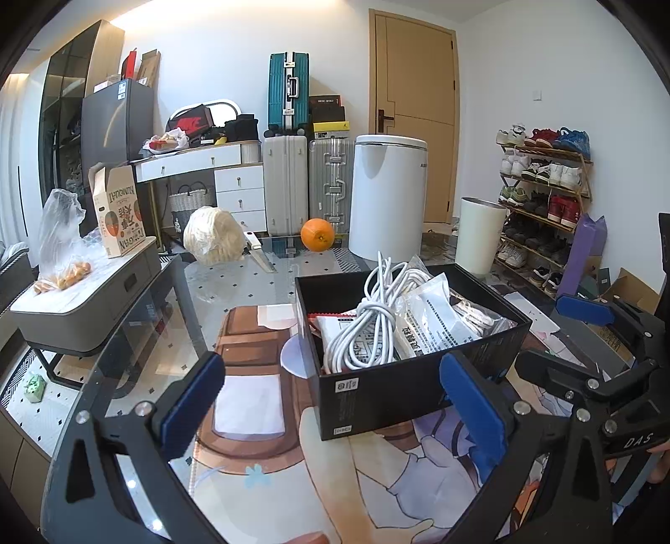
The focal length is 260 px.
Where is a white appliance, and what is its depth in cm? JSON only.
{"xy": [387, 201], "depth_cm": 41.6}
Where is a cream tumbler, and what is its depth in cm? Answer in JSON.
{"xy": [480, 234], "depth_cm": 36.6}
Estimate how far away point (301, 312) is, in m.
0.19
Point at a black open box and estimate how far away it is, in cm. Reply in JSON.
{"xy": [377, 389], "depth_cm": 13.6}
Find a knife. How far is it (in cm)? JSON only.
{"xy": [260, 250], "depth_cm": 48.6}
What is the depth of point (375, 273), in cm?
23.9
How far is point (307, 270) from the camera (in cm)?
41.7
